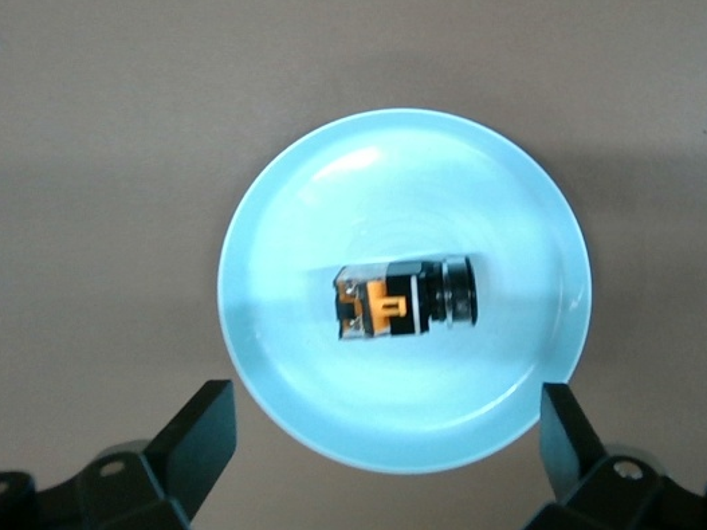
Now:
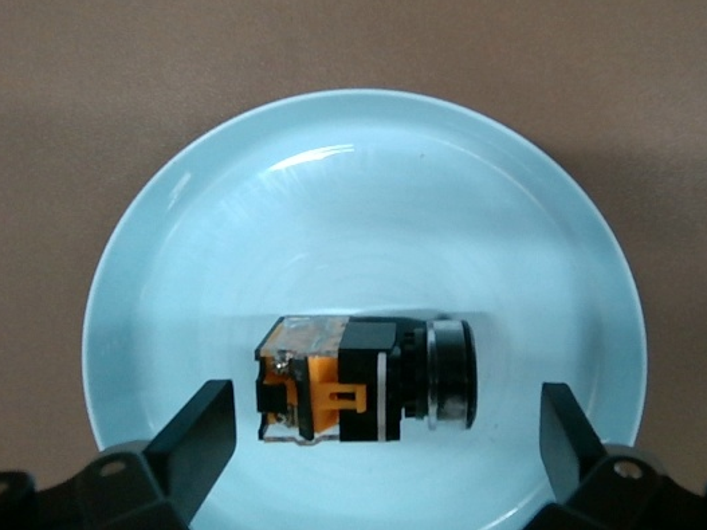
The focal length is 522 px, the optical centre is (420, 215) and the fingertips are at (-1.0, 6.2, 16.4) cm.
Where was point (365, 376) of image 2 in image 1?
[403, 291]
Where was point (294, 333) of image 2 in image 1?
[355, 271]
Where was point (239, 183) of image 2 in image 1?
[309, 178]
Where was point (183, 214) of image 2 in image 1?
[273, 201]
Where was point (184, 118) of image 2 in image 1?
[268, 138]
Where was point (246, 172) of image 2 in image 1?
[312, 170]
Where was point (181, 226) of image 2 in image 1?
[273, 210]
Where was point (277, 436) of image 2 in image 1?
[351, 335]
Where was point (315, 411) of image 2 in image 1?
[374, 317]
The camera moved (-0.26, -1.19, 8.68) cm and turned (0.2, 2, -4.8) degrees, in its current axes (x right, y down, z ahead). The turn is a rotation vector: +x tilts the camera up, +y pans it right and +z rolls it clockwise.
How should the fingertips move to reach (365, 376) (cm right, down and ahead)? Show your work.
Same point in image 1: (403, 291)
Lens distortion: small
Corrected for the turn = (403, 291) rotated by (-0.2, -2, 4.8) degrees = (378, 291)
Disparity in y = 291 - 376 = -85 px
Pixels from centre = 291 - 215 = 76 px
Depth = (focal length × move down - pixels from centre × move ahead) / disparity = (522 × (-1.19) - 76 × 8.68) / (-85) = (-621.18 - 659.68) / (-85) = -1280.86 / (-85) = 15.1 cm
Right of the camera = (x - centre x) × depth / focal length = (365 - 420) × 15.1 / 522 = -1.6 cm
Down from the camera = (y - centre y) × depth / focal length = (376 - 215) × 15.1 / 522 = 4.7 cm
Offset = (right, down, depth) - fingertips = (-1.6, 4.7, 15.1) - (-1.0, 6.2, 16.4) = (-0.6, -1.5, -1.3) cm
Would closing now pinch that exact spot? maybe
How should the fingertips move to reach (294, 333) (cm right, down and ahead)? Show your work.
Same point in image 1: (355, 271)
Lens distortion: small
Corrected for the turn = (355, 271) rotated by (-0.2, -2, 4.8) degrees = (332, 267)
Disparity in y = 267 - 333 = -66 px
Pixels from centre = 267 - 215 = 52 px
Depth = (focal length × move down - pixels from centre × move ahead) / disparity = (522 × (-1.19) - 52 × 8.68) / (-66) = (-621.18 - 451.36) / (-66) = -1072.54 / (-66) = 16.3 cm
Right of the camera = (x - centre x) × depth / focal length = (294 - 420) × 16.3 / 522 = -3.9 cm
Down from the camera = (y - centre y) × depth / focal length = (333 - 215) × 16.3 / 522 = 3.7 cm
Offset = (right, down, depth) - fingertips = (-3.9, 3.7, 16.3) - (-1.0, 6.2, 16.4) = (-2.9, -2.5, -0.1) cm
Would closing now pinch that exact spot? no
